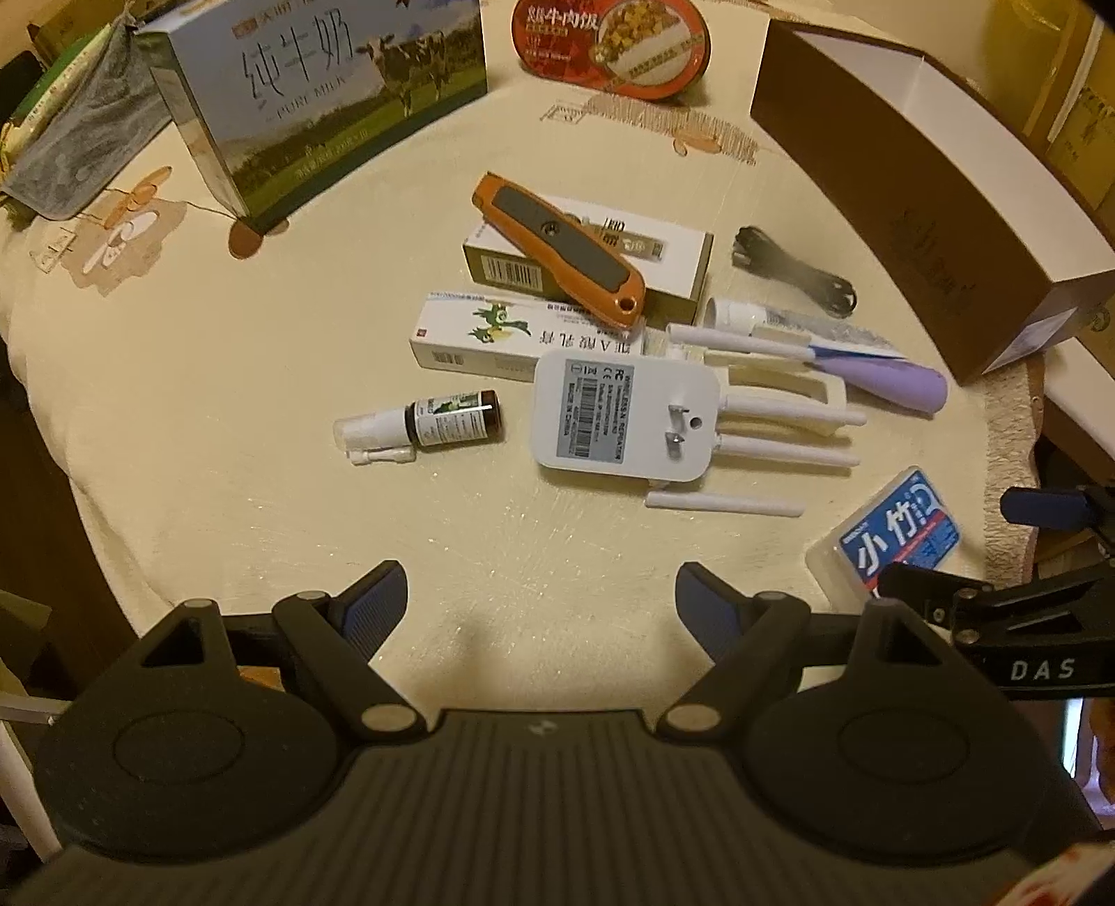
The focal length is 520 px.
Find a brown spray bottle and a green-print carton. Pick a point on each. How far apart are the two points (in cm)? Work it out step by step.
Brown spray bottle: pixel (445, 420), depth: about 26.3 cm
Green-print carton: pixel (488, 334), depth: about 27.8 cm
Gap in the image plane: about 5.2 cm
Depth gap = 27.8 - 26.3 = 1.5 cm
Total distance = sqrt(gap in the image plane^2 + depth gap^2) = sqrt(5.2^2 + 1.5^2) = 5.4 cm
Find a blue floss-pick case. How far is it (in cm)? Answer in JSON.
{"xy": [895, 534], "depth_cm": 21.8}
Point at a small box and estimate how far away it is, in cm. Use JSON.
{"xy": [669, 261], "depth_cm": 28.5}
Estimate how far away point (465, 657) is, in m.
0.233
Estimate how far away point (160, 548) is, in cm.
25.6
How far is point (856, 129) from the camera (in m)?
0.299
